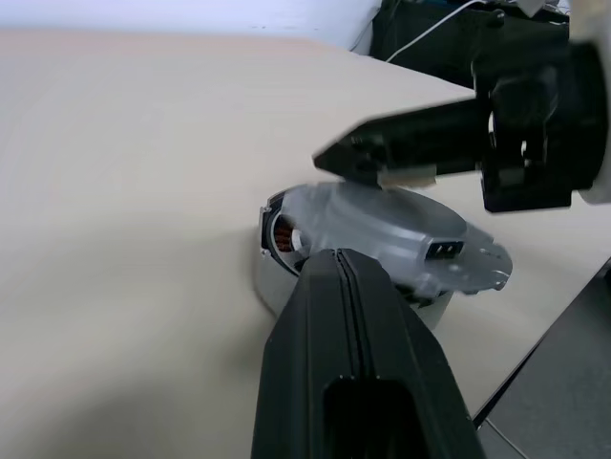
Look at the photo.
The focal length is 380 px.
- At what distance from the camera does the motor housing at pixel <287, 251> appear? Tell me briefly.
- About 6.1 inches from the camera.
- If I'm looking through this camera, how far away is the spot at pixel <449, 308>? Tell me briefly.
- The depth is 7.0 inches.
- Of the spot at pixel <600, 185> and the spot at pixel <437, 311>, which one is farther from the camera? Tell me briefly.
- I'd go with the spot at pixel <437, 311>.
- How far is the spot at pixel <437, 311> located from the motor housing at pixel <287, 251>? Tell me briefly.
- About 2.6 inches, straight-line.
- i need the depth for the lid at pixel <401, 230>
Tell me briefly.
- Around 5.1 inches.
- Quick one: depth of the spot at pixel <600, 76>? Tell me briefly.
- That's 4.1 inches.
